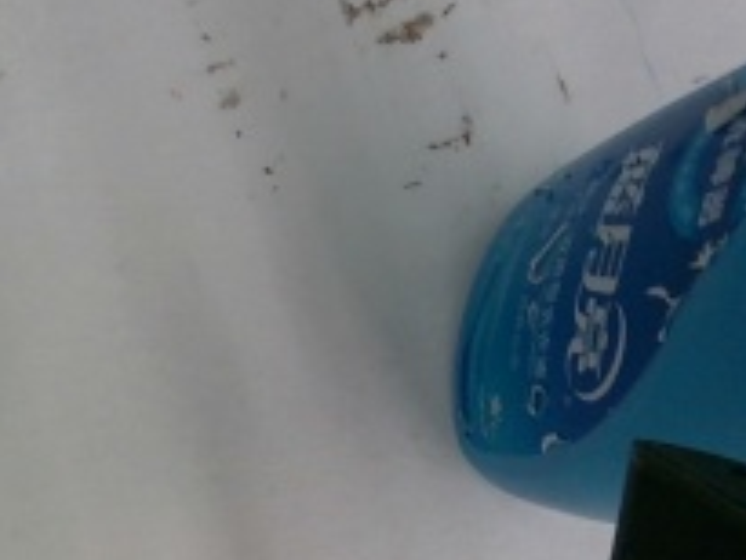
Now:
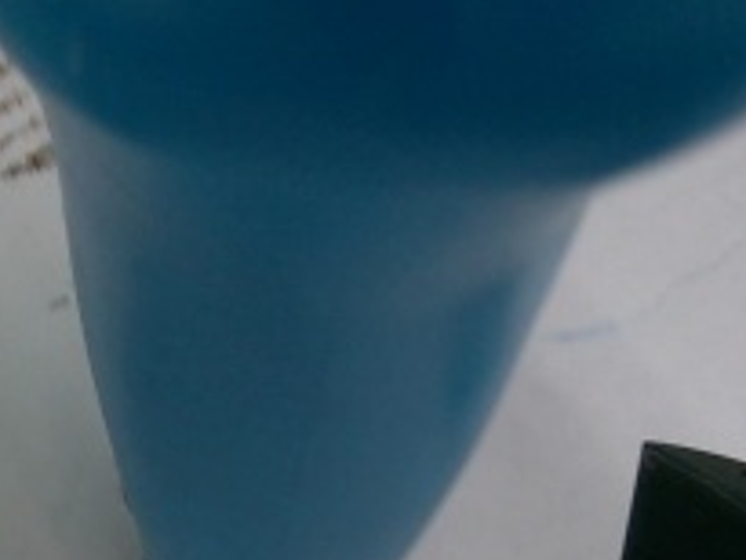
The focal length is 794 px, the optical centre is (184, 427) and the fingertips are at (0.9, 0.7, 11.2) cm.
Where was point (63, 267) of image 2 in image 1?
[423, 150]
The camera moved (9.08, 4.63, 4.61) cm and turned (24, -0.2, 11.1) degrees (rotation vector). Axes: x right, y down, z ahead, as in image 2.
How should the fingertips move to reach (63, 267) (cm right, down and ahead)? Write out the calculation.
In image 1: (423, 150)
Lens distortion: small
Without the rotation = (423, 150) rotated by (-24, 0.2, -11.1) degrees = (388, 453)
Shift in x = 388 - 63 = 325 px
Pixels from centre = 388 - 184 = 204 px
Depth = (focal length · move right - pixels from centre · move ahead) / shift = (794 · 9.08 - 204 · 4.61) / 325 = (7209.52 - 940.44) / 325 = 6269.08 / 325 = 19.3 cm
Right of the camera = (x - centre x) · depth / focal length = (63 - 184) · 19.3 / 794 = -2.9 cm
Down from the camera = (y - centre y) · depth / focal length = (267 - 427) · 19.3 / 794 = -3.9 cm
Offset = (right, down, depth) - fingertips = (-2.9, -3.9, 19.3) - (0.9, 0.7, 11.2) = (-3.8, -4.6, 8.1) cm
Is that point where the fingertips would close? no
